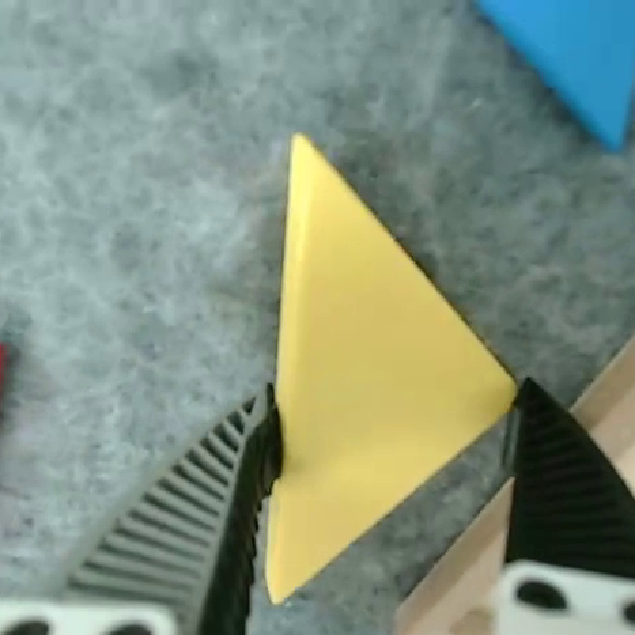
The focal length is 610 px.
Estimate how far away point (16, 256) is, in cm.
10.4
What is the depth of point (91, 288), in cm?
10.8
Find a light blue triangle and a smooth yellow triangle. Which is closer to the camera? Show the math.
Light blue triangle: at (584, 44), depth ≈ 8.5 cm
Smooth yellow triangle: at (390, 386), depth ≈ 11.7 cm
Compare the depths: 8.5 < 11.7
Closer: light blue triangle
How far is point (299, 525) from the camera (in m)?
0.13
